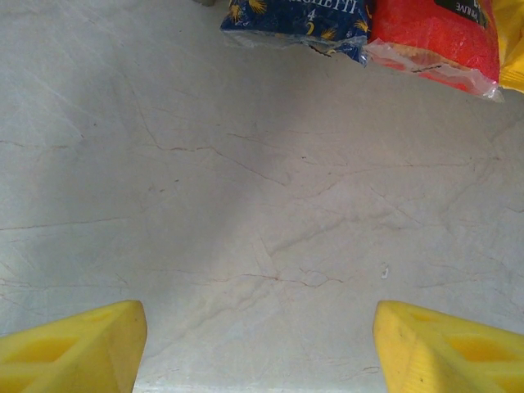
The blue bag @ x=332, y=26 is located 14.3 cm from the end effector's fingertips.
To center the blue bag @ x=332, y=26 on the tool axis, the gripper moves 3.7 cm to the right and 7.9 cm up.
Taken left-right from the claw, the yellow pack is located 15.6 cm to the right.
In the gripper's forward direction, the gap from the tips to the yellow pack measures 14.5 cm.
